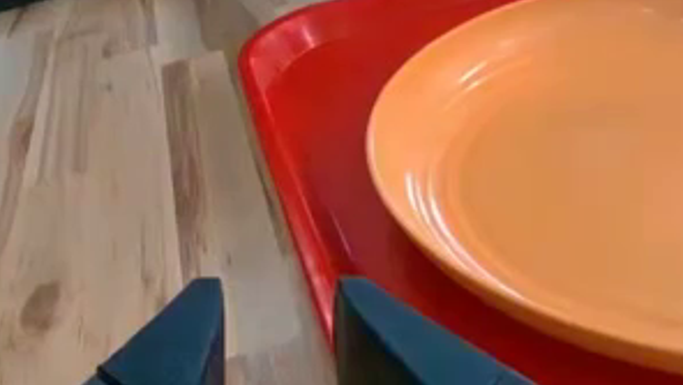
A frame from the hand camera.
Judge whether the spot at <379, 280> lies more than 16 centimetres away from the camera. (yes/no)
Yes
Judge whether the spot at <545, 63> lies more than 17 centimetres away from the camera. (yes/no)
Yes
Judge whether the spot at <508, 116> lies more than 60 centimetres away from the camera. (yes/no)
No
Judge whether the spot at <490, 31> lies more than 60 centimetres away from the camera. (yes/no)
No
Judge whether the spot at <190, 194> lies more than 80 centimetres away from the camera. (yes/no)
No
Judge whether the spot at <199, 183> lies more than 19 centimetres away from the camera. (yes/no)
Yes
